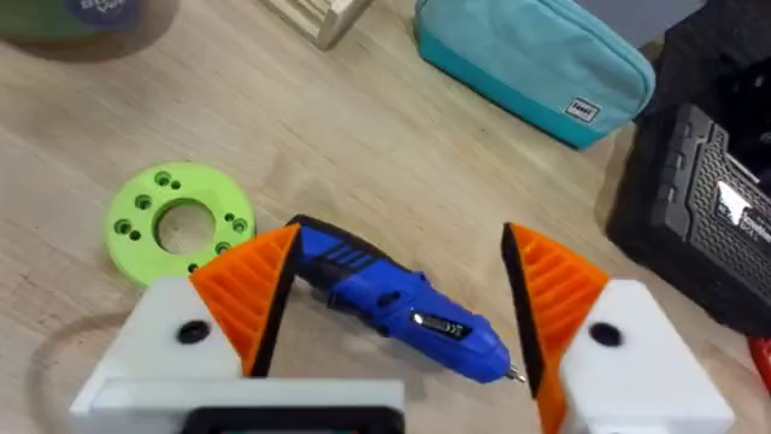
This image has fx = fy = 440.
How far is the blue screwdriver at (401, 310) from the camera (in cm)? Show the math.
True size ≈ 5.3 cm
Edges: (388, 337), (422, 272)
Size in the image = √((422 - 388)² + (337 - 272)²) = 73 px
Distance from the camera = focal length × true size / size in the image = 440 × 5.3 / 73 = 31.9 cm
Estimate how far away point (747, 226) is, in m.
0.44
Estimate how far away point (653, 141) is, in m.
0.46
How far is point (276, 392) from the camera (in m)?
0.10
